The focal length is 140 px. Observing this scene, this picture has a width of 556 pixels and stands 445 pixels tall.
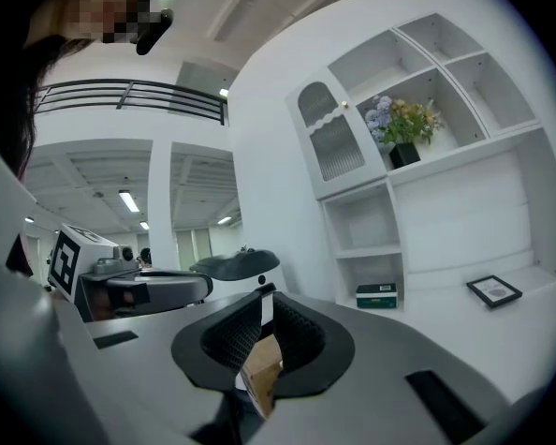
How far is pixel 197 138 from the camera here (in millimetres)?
1396

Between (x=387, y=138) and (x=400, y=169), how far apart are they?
0.500ft

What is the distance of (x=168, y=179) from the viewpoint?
112.0 centimetres

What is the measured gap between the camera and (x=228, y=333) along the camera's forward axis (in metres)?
0.066

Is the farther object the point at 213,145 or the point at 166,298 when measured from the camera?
the point at 213,145

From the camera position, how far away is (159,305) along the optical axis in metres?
0.095

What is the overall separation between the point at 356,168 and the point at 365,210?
299 mm

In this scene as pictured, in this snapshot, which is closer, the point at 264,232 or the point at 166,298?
the point at 166,298

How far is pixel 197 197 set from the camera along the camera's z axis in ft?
10.442

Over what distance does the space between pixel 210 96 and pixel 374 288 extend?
312.6 centimetres

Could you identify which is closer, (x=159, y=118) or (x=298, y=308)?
(x=298, y=308)

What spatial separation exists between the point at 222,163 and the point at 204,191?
113.8cm

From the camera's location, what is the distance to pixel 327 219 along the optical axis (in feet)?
1.948

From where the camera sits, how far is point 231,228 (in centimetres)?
582.7

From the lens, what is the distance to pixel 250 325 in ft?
0.285

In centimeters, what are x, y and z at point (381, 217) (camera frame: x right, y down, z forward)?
(51.6, -2.2, 62.3)

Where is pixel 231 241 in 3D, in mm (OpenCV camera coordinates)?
(-1939, 791, 5730)
